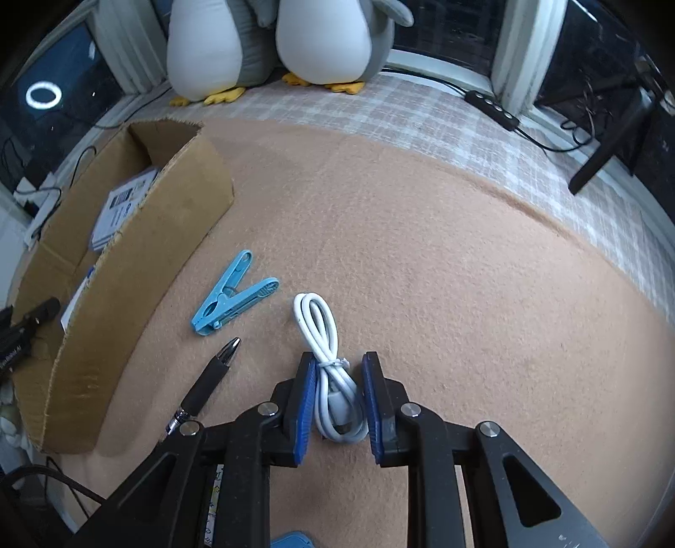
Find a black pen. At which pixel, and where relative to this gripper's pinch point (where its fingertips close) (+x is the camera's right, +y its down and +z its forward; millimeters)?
(206,384), offset (-73, 13, -6)

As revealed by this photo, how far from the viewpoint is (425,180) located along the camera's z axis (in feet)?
0.547

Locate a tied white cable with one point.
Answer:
(324,337)

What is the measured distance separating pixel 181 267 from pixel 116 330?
0.064 metres

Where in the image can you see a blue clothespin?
[233, 295]

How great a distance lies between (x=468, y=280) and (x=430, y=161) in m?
0.099

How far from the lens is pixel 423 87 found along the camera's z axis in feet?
0.736

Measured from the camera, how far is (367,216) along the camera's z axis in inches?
6.25

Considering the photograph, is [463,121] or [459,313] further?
[463,121]

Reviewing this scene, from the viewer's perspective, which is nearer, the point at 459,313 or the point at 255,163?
the point at 459,313

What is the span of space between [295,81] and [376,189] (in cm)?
20.9

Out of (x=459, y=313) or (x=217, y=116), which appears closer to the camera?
(x=459, y=313)

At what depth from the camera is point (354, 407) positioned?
0.359 feet

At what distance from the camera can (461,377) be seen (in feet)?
0.402

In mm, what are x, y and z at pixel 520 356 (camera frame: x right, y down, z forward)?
(106, 37, 122)

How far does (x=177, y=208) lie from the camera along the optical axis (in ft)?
0.403

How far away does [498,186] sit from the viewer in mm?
161

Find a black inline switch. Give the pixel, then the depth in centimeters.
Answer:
(491,108), 19.3 centimeters

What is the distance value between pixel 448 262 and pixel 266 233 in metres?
0.114

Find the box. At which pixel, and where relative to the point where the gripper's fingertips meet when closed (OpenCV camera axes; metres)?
(139, 270), offset (-0.114, -0.049, -0.014)

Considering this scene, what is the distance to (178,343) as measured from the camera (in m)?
0.140

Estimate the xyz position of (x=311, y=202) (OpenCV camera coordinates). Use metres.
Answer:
(-0.018, -0.060, 0.166)
